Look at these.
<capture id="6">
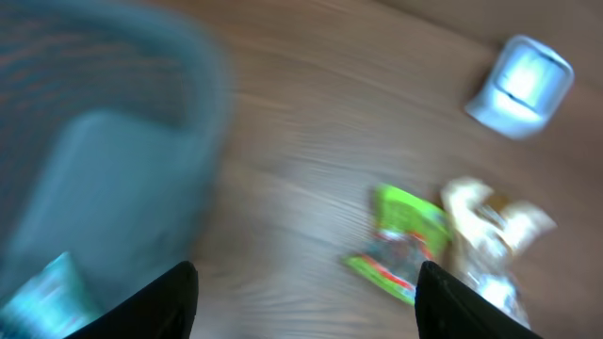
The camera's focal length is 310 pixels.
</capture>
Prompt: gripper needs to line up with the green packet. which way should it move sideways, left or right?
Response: right

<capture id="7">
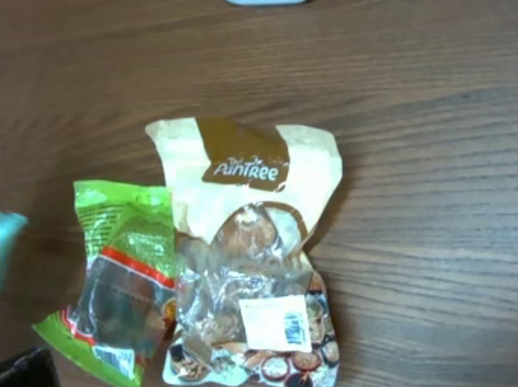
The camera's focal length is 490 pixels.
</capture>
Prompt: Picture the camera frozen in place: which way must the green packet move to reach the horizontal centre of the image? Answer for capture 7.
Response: right

